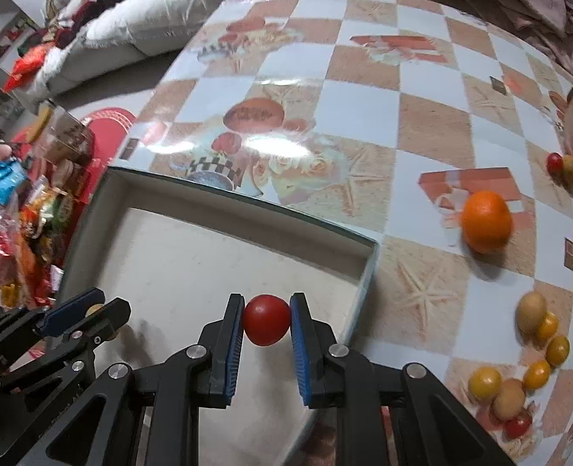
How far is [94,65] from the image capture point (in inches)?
39.13

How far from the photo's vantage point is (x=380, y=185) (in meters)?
0.162

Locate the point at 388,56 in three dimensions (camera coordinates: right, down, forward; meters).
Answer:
(0.102, -0.168, 0.194)

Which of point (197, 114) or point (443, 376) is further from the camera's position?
point (197, 114)

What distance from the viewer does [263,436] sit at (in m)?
0.126

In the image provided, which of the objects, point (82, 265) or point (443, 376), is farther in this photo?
point (82, 265)

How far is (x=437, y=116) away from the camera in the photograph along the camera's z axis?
0.551 feet

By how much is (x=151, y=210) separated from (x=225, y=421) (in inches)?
6.52

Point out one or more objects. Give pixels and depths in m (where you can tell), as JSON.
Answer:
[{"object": "box", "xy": [361, 282]}, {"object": "table", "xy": [432, 126], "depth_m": 0.167}, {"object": "glossy red tomato", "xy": [266, 319], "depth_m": 0.107}]

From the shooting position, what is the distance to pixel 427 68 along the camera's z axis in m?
0.183

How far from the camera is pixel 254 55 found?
222mm

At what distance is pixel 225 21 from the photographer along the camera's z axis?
0.850ft

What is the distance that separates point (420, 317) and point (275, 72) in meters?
0.229

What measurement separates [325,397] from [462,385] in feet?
0.412

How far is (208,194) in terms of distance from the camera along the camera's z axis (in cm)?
15.4

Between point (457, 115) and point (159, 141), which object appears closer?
point (457, 115)

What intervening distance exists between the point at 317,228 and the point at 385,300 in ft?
0.198

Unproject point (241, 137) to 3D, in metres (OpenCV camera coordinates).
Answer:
(-0.034, -0.075, 0.192)
